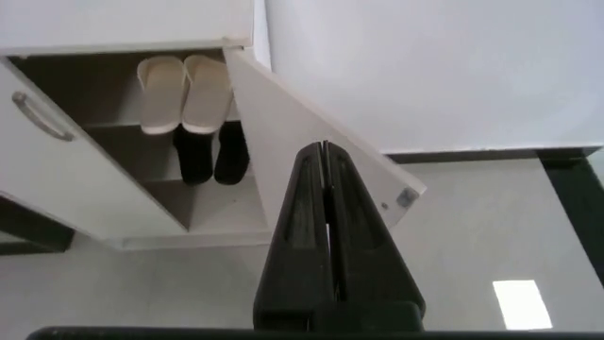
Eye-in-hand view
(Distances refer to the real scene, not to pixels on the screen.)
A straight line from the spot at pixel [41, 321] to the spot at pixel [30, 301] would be 92 mm long.
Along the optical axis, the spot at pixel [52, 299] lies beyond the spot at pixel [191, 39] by 635 mm.
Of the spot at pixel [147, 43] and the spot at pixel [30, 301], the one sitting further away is the spot at pixel [30, 301].
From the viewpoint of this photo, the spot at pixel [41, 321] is 959 mm away.
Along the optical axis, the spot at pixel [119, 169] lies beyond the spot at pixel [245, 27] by 235 mm.
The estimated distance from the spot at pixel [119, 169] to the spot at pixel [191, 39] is 367 mm.
